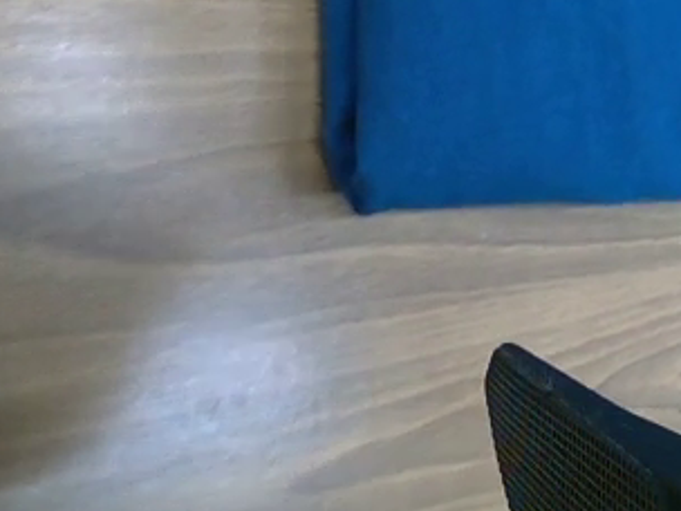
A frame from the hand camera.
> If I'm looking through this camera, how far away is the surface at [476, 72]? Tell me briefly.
Maybe 20 cm.
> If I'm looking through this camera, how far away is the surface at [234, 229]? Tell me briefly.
Maybe 19 cm.
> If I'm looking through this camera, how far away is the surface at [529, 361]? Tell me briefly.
Maybe 14 cm.
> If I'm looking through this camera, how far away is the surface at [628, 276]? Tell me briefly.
Maybe 27 cm.
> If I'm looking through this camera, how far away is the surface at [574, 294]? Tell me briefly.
Maybe 25 cm.
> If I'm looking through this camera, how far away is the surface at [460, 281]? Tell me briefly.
Maybe 23 cm.
